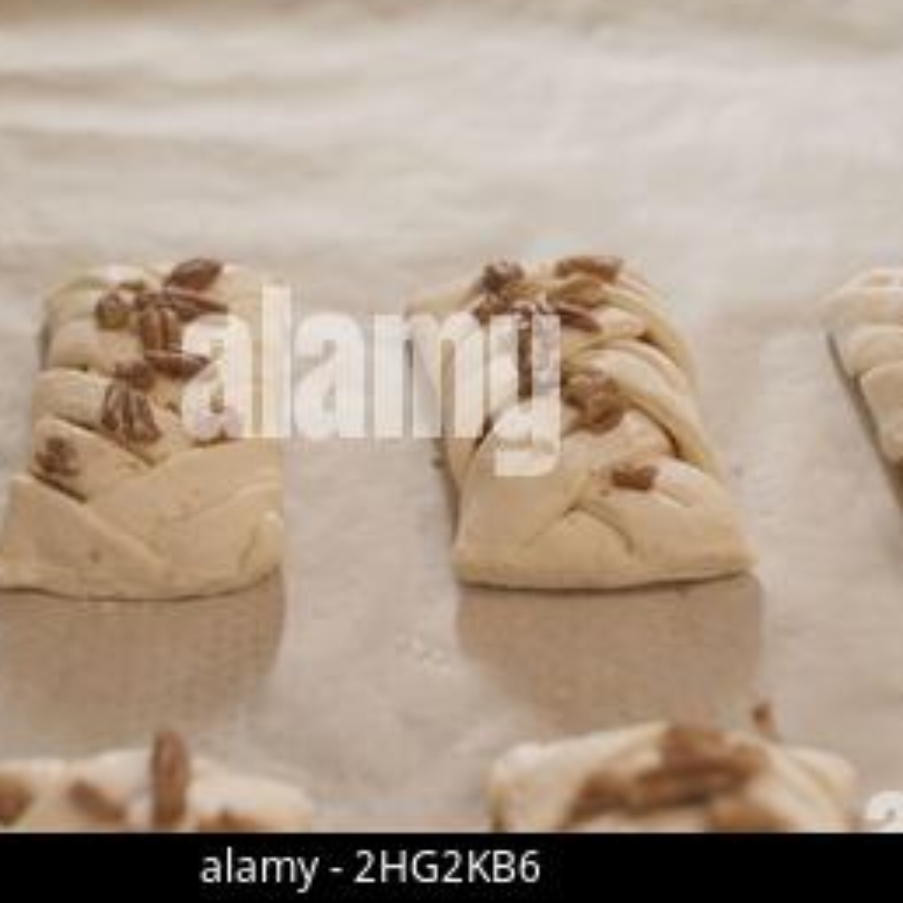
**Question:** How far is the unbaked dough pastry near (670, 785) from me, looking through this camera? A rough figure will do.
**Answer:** The camera is 46cm from the unbaked dough pastry near (670, 785).

